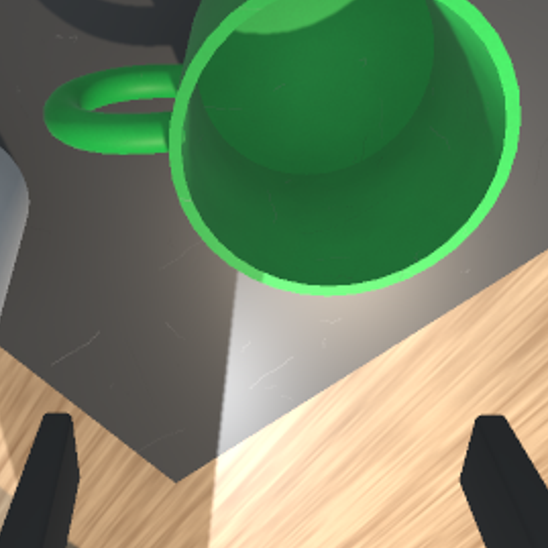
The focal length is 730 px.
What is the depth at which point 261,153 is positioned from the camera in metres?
0.249

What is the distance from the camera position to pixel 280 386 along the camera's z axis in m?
0.306

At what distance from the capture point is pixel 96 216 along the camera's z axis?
0.262 meters

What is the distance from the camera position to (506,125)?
0.565 feet

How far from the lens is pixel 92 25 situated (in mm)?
229

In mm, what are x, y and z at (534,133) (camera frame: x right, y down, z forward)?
(84, -46, 255)

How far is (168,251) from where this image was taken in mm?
271

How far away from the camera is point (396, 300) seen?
0.940 feet

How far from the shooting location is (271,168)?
0.252 m

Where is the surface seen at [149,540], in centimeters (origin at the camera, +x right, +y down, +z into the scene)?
(-6.2, 13.4, 35.7)

